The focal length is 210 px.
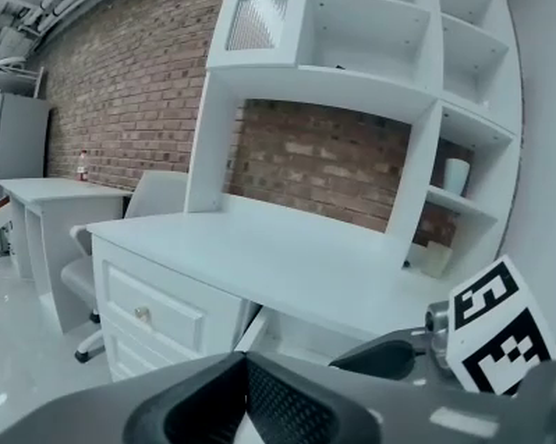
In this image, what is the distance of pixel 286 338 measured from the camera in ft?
1.20

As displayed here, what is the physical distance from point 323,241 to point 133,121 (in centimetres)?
130.3

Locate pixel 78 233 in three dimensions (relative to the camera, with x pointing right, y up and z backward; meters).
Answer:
(-0.922, -0.023, -0.729)

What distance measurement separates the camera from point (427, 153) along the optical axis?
532 mm

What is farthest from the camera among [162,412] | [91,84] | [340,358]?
[91,84]

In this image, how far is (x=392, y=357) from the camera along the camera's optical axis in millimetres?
176

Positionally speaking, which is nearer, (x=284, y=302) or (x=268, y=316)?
(x=284, y=302)

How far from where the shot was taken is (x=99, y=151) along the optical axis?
1.17 meters

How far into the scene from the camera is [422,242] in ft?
2.69

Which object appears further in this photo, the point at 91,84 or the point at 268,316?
the point at 91,84

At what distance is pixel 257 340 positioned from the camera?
0.27m

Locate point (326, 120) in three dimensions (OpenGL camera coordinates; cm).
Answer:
(20.9, 42.7, -85.8)

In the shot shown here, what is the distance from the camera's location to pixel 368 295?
1.167 feet

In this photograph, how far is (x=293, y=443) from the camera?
5.8cm

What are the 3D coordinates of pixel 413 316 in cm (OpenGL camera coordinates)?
(23.4, -15.2, -31.0)

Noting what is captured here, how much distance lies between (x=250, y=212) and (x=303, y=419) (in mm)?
846

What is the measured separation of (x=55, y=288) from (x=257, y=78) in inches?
49.21

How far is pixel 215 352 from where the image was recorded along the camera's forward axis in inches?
12.21

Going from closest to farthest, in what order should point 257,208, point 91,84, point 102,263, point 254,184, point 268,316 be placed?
point 268,316 → point 102,263 → point 257,208 → point 254,184 → point 91,84

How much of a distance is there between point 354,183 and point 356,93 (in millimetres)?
345

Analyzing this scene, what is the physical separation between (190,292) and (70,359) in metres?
0.97

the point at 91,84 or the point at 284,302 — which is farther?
the point at 91,84

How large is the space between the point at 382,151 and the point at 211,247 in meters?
0.77
